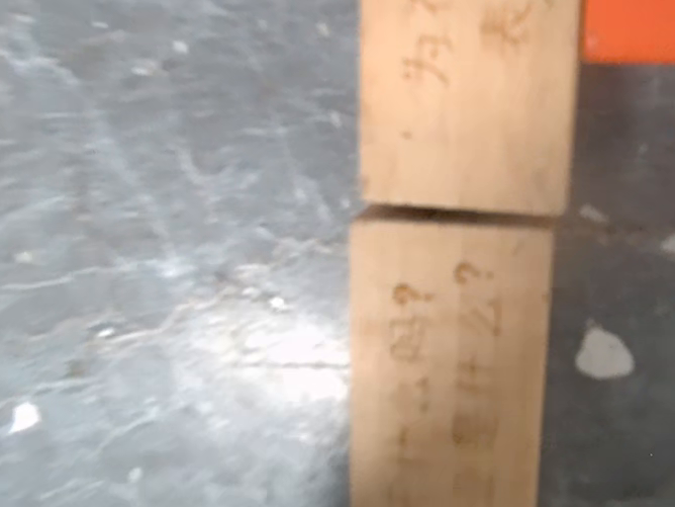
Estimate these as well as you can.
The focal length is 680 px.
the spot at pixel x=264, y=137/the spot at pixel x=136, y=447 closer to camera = the spot at pixel x=264, y=137
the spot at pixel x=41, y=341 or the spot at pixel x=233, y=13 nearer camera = the spot at pixel x=233, y=13
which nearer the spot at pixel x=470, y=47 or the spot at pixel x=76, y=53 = the spot at pixel x=470, y=47
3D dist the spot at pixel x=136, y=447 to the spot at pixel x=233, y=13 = 7 centimetres
